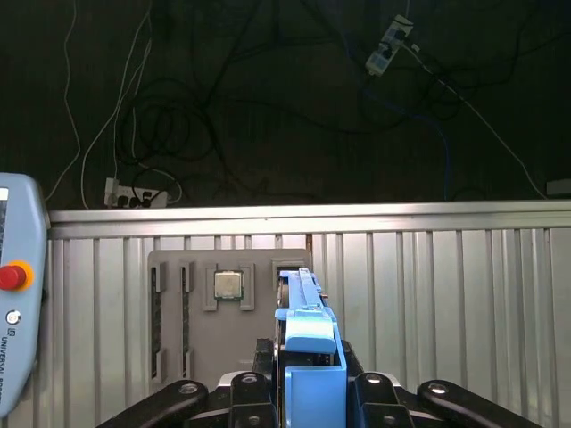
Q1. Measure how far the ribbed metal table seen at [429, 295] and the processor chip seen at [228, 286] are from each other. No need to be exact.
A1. 26 cm.

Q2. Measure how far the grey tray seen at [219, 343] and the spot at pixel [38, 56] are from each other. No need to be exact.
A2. 145 cm.

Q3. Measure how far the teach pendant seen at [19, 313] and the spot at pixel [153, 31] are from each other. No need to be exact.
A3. 124 cm.

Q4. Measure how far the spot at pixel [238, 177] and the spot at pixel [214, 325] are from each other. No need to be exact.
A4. 91 cm.

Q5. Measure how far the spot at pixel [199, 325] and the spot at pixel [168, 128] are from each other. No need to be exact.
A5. 104 cm.

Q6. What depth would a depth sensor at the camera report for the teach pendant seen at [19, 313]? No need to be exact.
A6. 42 cm.

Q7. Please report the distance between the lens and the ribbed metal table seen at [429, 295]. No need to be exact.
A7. 46 cm.

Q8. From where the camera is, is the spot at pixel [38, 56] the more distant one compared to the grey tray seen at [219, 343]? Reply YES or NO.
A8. YES.

